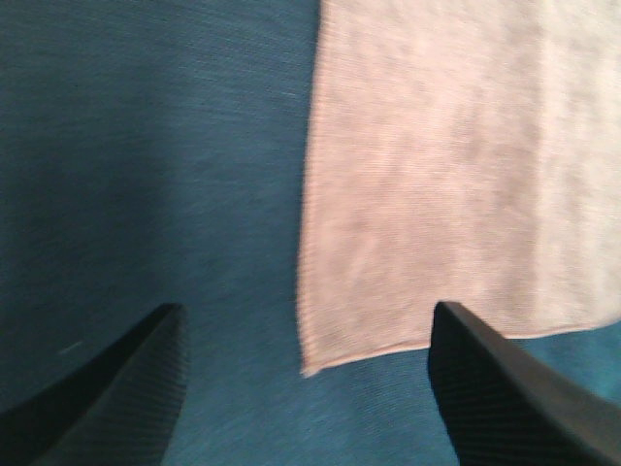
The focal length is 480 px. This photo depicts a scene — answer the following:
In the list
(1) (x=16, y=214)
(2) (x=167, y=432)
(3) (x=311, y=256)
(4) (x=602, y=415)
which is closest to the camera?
(4) (x=602, y=415)

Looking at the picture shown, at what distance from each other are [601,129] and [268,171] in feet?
0.788

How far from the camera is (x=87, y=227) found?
0.166m

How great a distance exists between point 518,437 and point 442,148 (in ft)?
0.609

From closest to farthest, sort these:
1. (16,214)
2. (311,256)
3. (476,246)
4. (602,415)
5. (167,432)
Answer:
(602,415) → (167,432) → (16,214) → (311,256) → (476,246)

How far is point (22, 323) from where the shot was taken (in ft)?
0.512

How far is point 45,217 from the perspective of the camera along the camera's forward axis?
0.524 feet

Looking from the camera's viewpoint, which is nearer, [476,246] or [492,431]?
[492,431]

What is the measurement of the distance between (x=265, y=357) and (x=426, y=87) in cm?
15.1

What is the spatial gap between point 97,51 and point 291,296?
0.119 metres

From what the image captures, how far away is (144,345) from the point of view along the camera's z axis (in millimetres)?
93

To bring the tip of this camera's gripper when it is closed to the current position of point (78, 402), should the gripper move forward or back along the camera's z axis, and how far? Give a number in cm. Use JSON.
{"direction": "back", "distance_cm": 4.6}

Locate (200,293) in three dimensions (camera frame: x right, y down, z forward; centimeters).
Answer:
(-4.2, 3.1, 18.4)

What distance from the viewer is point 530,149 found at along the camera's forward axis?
0.280 metres

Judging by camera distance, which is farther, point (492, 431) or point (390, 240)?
point (390, 240)

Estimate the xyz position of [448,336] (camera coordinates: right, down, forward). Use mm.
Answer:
(31, 28, 107)

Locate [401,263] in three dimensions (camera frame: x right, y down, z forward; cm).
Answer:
(4.5, 2.5, 23.3)

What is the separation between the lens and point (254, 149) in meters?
0.196

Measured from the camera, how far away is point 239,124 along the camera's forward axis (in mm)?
193

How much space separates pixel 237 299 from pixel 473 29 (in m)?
0.187

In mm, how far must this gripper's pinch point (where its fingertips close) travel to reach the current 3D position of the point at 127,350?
45

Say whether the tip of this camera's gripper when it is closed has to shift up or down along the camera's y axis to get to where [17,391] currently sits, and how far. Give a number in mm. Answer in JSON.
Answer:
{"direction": "down", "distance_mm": 26}

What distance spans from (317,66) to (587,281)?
0.227 metres

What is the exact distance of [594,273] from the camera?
31.3 cm

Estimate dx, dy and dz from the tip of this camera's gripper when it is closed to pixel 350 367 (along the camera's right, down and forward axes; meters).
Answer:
(0.019, 0.039, 0.098)

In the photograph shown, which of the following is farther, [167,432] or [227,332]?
[227,332]

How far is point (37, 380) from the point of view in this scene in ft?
0.518
